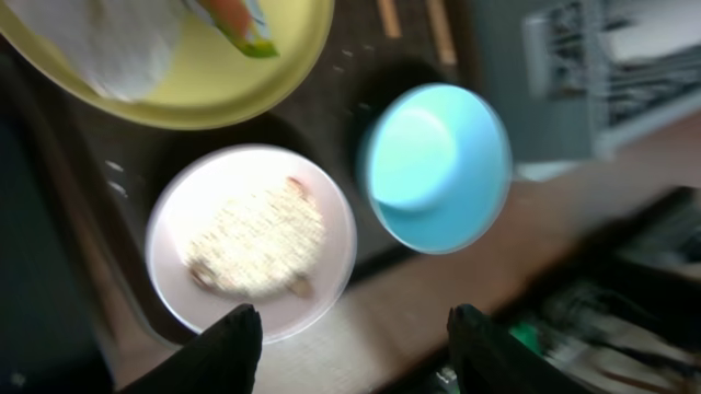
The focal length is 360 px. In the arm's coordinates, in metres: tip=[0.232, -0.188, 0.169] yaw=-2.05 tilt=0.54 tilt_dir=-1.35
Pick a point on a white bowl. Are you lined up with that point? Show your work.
White bowl: at (252, 238)
Spot straight below the gripper: (252, 219)
Gap right in the picture: about 0.000 m
Gap up in the picture: about -0.013 m
Picture right, in the arm's axes = (cos(yaw), sin(yaw)) = (cos(-2.05), sin(-2.05)) = (-0.461, -0.887)
Picture up, in the arm's axes = (-sin(yaw), cos(yaw)) = (0.887, -0.461)
Move = gap right * picture right + gap up * picture up = 0.000 * (-0.461, -0.887) + (-0.013) * (0.887, -0.461) = (-0.012, 0.006) m
Goal = tip + move = (0.232, -0.188) + (-0.012, 0.006) = (0.220, -0.182) m
Length of the move = sqrt((-0.012)^2 + 0.006^2) = 0.013 m
Lined up (within 0.02 m)? 0.013 < 0.02, so yes
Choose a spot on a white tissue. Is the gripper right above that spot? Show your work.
White tissue: at (104, 44)
Spot straight below the gripper: (252, 219)
Gap right in the picture: about -0.080 m
Gap up in the picture: about 0.106 m
Picture right, in the arm's axes = (cos(yaw), sin(yaw)) = (cos(-2.05), sin(-2.05)) = (-0.461, -0.887)
Picture up, in the arm's axes = (-sin(yaw), cos(yaw)) = (0.887, -0.461)
Move = gap right * picture right + gap up * picture up = -0.080 * (-0.461, -0.887) + 0.106 * (0.887, -0.461) = (0.131, 0.022) m
Goal = tip + move = (0.232, -0.188) + (0.131, 0.022) = (0.363, -0.166) m
Length of the move = sqrt(0.131^2 + 0.022^2) = 0.133 m
Lined up (within 0.02 m)? 0.133 >= 0.02, so no
